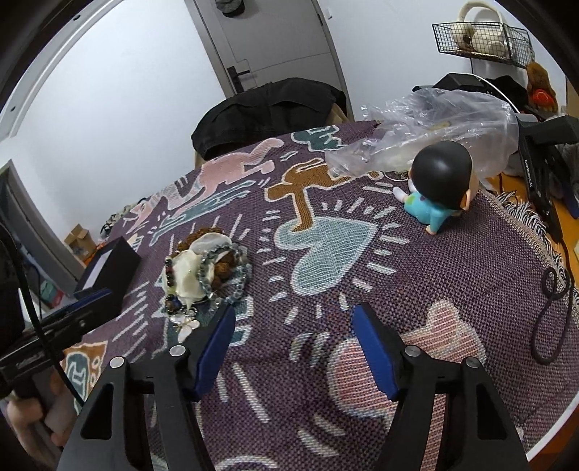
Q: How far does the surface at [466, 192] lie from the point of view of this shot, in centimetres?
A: 13.5
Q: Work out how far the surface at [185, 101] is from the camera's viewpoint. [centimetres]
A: 124.6
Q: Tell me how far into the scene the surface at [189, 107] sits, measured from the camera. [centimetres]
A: 129.0
